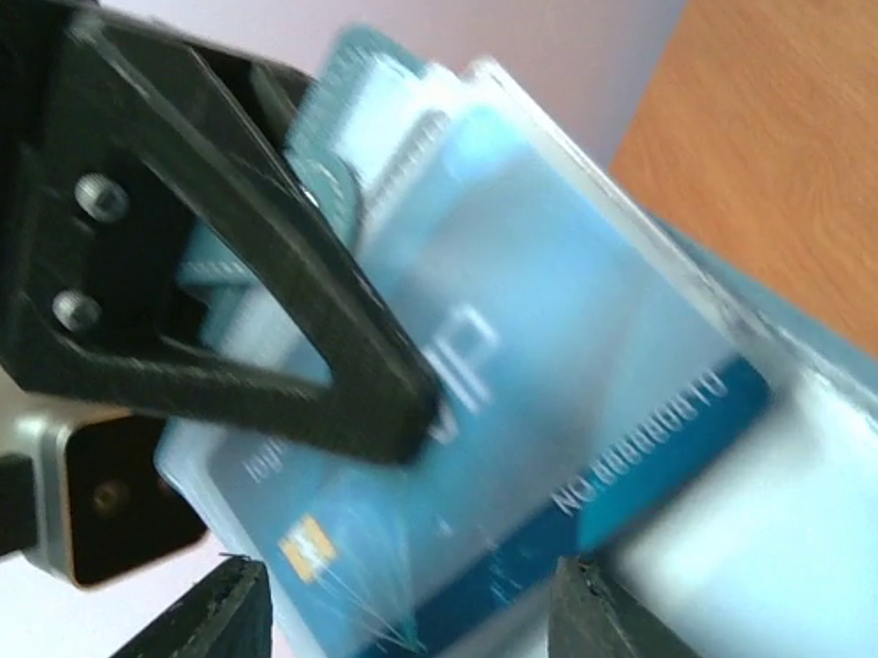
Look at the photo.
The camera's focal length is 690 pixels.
[request] Looking at this frame, should the TCP go left to align with the blue credit card at pixel (597, 393)? Answer yes or no.
[reply] No
[request] In the eye-in-hand camera, how far vertically is the blue credit card at pixel (597, 393) from the gripper's approach line?
[reply] Up by 30 mm
